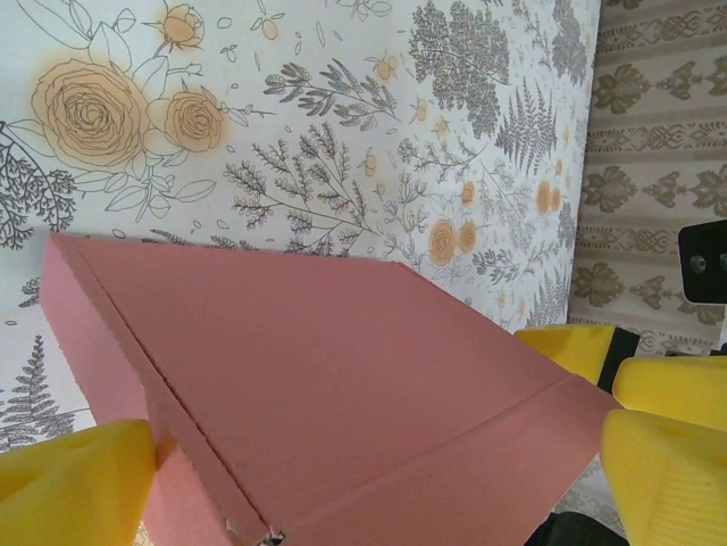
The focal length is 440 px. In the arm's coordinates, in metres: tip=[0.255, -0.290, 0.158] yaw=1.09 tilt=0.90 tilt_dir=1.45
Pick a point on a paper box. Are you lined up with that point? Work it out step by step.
Paper box: at (329, 403)
Going straight down, the gripper lands at: (305, 405)
Gap right in the picture ≈ 0.009 m
Gap up in the picture ≈ -0.003 m
Picture right, in the arm's axes = (cos(yaw), sin(yaw)) = (cos(1.09), sin(1.09)) = (0.462, 0.887)
Picture up, in the arm's axes = (-sin(yaw), cos(yaw)) = (-0.887, 0.462)
Move = gap right · picture right + gap up · picture up = 0.009 · (0.462, 0.887) + (-0.003) · (-0.887, 0.462) = (0.007, 0.007) m
New position = tip + move = (0.255, -0.290) + (0.007, 0.007) = (0.262, -0.283) m
Distance to move = √(0.007² + 0.007²) = 0.010 m
Lined up (within 0.02 m)? 0.010 < 0.02, so yes
